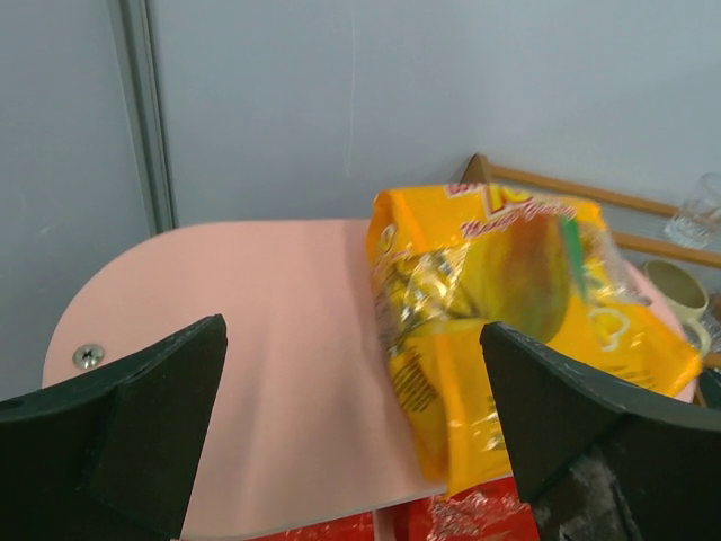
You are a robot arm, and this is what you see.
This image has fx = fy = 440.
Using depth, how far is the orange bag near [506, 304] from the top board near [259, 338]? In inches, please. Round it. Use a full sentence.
The real-world distance between the orange bag near [506, 304] and the top board near [259, 338] is approximately 5 inches.
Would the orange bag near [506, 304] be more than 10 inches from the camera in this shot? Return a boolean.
false
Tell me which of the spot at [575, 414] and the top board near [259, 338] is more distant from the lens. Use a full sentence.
Measured from the camera, the farther of the spot at [575, 414] and the top board near [259, 338] is the top board near [259, 338].
